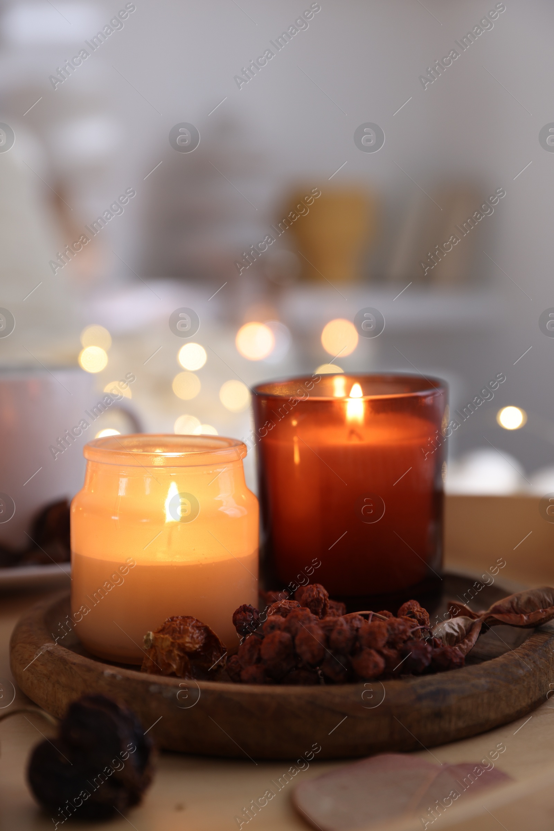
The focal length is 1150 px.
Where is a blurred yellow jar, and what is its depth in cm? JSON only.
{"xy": [161, 539], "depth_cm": 42.3}
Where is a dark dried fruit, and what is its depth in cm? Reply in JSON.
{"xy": [92, 762], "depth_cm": 32.7}
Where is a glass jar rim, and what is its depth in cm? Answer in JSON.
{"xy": [355, 377], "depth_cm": 52.8}
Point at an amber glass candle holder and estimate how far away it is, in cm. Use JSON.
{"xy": [353, 484], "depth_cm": 46.6}
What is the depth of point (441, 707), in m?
0.364
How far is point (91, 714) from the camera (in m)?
0.330
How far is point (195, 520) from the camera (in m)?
0.426
